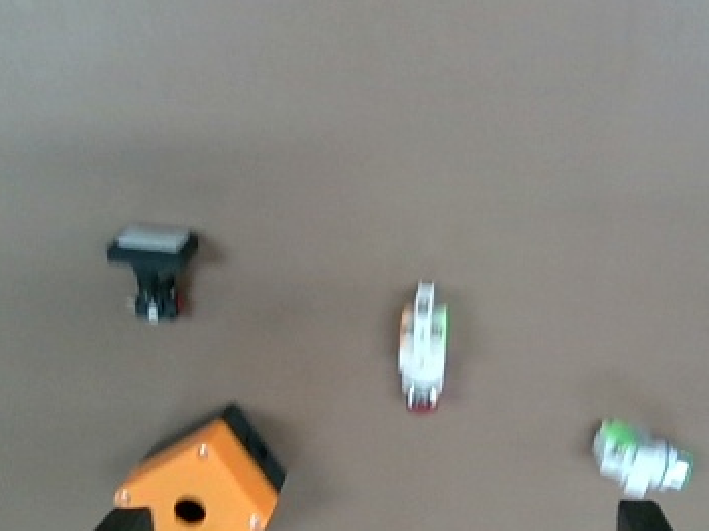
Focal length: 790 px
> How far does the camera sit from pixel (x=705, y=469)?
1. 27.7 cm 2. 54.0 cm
2
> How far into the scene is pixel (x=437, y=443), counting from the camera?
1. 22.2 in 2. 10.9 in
1
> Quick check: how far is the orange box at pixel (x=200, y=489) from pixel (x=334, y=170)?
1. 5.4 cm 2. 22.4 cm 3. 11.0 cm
2
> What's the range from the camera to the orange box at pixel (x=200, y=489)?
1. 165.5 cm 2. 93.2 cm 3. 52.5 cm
3
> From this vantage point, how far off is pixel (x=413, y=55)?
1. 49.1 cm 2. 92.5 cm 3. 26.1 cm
1
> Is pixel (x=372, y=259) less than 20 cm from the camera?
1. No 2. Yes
1
